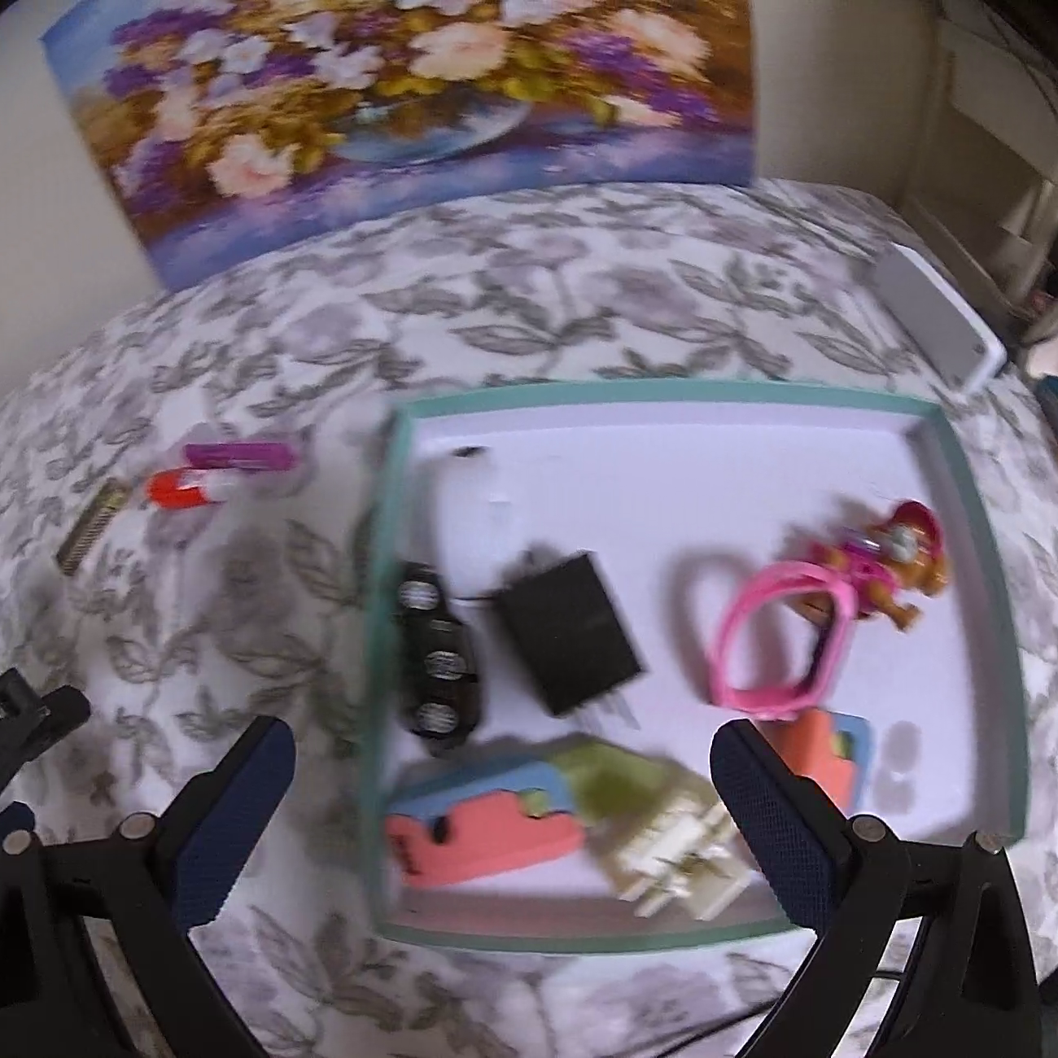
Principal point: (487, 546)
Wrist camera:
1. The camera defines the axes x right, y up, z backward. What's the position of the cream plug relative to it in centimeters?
(5.2, -8.9, -12.9)
